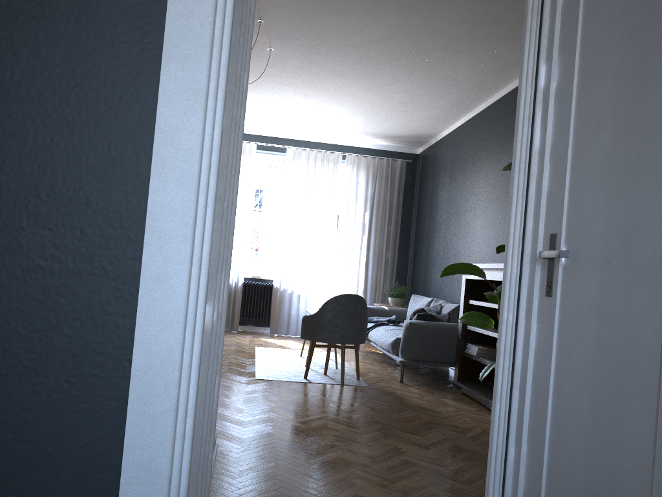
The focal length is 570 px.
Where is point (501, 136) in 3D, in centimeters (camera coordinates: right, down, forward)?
(174, -123, 582)

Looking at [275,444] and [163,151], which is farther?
[275,444]

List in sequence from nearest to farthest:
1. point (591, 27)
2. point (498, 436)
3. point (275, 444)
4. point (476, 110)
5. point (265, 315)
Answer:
point (591, 27) → point (498, 436) → point (275, 444) → point (476, 110) → point (265, 315)

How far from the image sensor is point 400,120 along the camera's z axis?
7.35 m

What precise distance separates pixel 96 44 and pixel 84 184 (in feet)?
0.77

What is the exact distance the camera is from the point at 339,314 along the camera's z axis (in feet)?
16.6

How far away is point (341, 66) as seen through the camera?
5.63 metres

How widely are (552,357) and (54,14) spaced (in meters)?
1.63

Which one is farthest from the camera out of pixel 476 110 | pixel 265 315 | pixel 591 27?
pixel 265 315

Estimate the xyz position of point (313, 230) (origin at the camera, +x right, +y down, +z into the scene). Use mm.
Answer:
(-265, -401, 8533)

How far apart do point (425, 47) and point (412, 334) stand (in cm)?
258

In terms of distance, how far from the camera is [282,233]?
8.47 m

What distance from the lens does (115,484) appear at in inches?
37.4

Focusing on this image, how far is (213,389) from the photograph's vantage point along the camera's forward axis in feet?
6.20

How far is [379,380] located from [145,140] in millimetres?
4749

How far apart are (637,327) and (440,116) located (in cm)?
587

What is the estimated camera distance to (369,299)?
28.3ft

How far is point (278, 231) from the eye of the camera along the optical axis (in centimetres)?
848

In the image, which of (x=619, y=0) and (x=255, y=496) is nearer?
(x=619, y=0)

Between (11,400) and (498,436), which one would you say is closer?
(11,400)

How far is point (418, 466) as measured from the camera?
3028mm

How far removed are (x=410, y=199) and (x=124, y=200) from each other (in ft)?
26.8

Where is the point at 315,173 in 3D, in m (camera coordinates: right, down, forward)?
(-0.23, -1.25, 8.55)
